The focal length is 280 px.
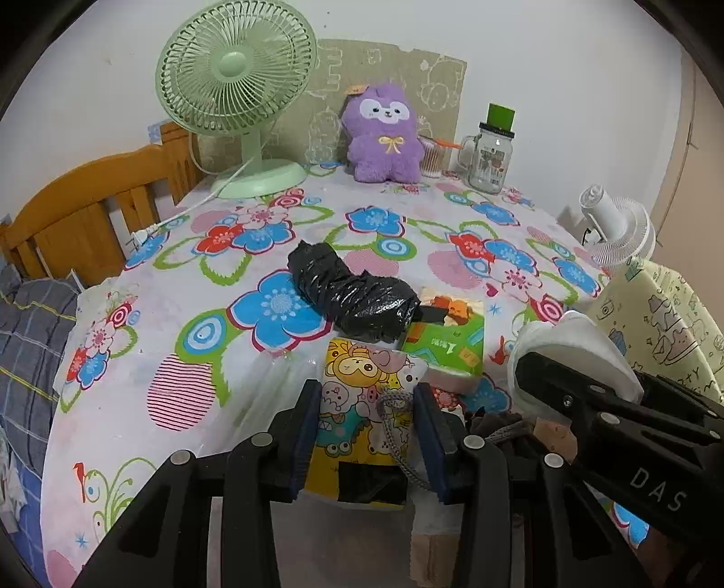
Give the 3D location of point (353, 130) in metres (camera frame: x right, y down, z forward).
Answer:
(-0.020, -0.324, 0.408)

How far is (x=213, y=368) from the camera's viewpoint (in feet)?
0.556

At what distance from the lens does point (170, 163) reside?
1.309ft

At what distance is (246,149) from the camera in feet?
1.210

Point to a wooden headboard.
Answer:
(91, 203)

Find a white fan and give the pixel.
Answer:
[620, 225]

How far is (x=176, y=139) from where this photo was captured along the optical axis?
0.366m

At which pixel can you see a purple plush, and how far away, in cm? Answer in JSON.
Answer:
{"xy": [385, 135], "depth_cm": 39.4}

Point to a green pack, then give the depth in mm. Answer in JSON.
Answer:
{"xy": [447, 343], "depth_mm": 169}

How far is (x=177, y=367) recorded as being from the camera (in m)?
0.165

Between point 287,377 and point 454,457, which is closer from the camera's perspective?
point 454,457

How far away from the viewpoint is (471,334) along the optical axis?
0.576 feet

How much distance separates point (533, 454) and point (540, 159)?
78.7cm

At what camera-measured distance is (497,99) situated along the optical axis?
1.448ft

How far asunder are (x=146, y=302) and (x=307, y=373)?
18.1cm

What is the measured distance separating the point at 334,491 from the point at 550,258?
15.14 inches

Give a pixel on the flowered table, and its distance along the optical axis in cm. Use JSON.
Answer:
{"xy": [271, 308], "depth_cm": 21.4}

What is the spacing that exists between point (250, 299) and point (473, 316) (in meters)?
0.175

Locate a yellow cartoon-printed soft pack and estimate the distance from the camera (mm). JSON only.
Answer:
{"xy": [362, 367], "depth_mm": 121}

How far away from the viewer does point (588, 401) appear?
71 mm

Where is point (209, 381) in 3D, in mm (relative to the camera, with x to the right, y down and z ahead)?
(-104, 44, 162)

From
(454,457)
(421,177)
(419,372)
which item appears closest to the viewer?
(454,457)

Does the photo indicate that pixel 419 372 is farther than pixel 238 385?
No
